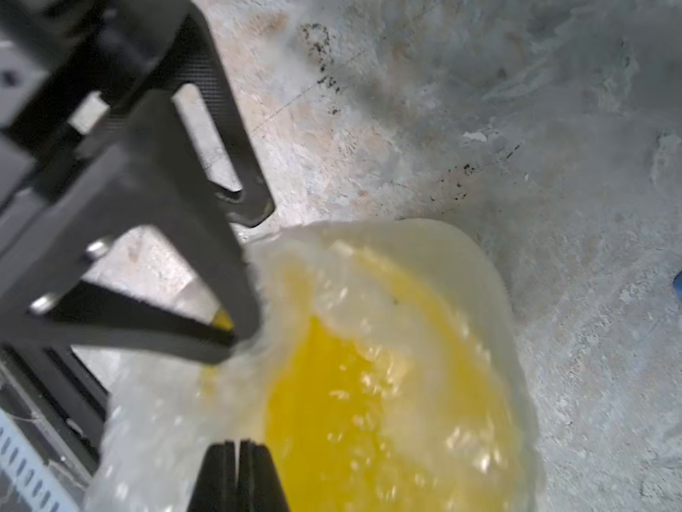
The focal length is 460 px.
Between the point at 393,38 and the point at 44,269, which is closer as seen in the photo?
the point at 44,269

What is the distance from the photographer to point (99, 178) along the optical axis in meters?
0.081

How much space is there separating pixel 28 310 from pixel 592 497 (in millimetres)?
287

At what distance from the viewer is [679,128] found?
0.257m

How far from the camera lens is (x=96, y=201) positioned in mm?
83

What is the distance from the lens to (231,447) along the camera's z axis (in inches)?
3.57

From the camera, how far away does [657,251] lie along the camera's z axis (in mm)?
265

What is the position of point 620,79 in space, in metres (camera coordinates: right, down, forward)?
(0.132, -0.082, 0.259)

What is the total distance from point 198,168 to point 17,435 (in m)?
0.381

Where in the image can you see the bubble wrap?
(131, 484)

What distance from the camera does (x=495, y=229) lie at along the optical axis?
0.275 m

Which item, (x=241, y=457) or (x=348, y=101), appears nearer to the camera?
(x=241, y=457)

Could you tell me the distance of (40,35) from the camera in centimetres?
7.0

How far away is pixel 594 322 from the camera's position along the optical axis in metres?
0.273

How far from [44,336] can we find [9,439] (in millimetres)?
349

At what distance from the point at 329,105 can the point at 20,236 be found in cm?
22.3

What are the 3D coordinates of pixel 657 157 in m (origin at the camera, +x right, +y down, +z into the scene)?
(0.145, -0.046, 0.260)

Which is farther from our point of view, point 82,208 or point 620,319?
point 620,319
